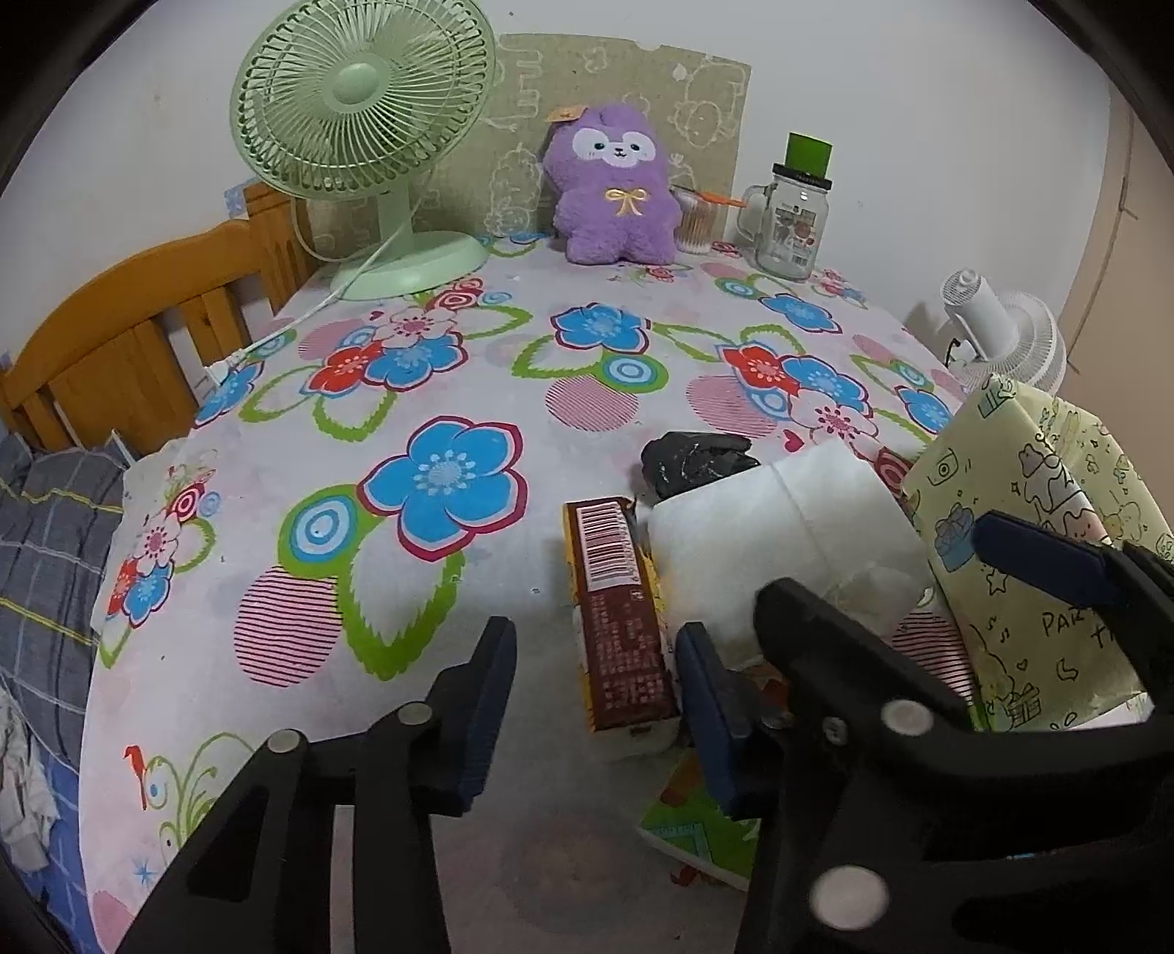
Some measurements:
### If the camera fired its flash, would the barcode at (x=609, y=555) catch more of that light than the purple plush?
Yes

### Making a collage where they overlap and the real depth order is kept, which of the barcode or the purple plush goes in front?
The barcode

